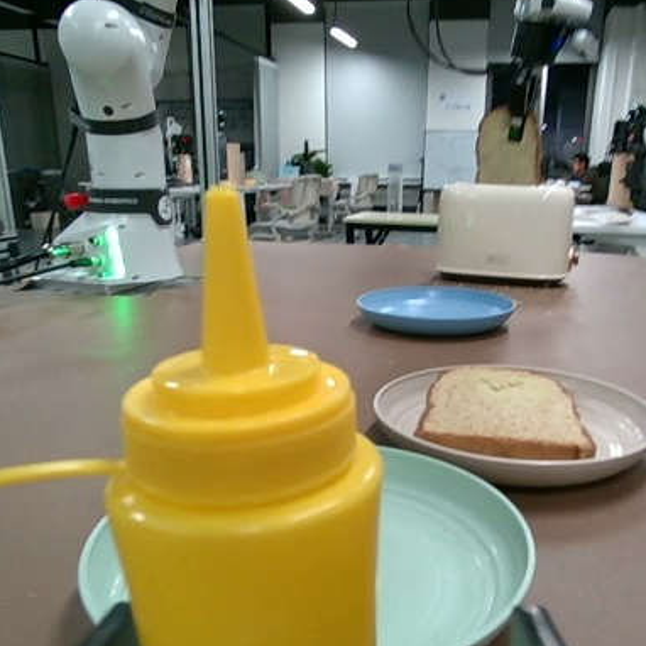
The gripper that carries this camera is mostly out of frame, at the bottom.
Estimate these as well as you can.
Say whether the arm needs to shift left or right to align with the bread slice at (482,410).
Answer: right
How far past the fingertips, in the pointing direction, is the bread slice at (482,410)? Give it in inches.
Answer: 12.0
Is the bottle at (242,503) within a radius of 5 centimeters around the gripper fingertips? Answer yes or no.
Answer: no
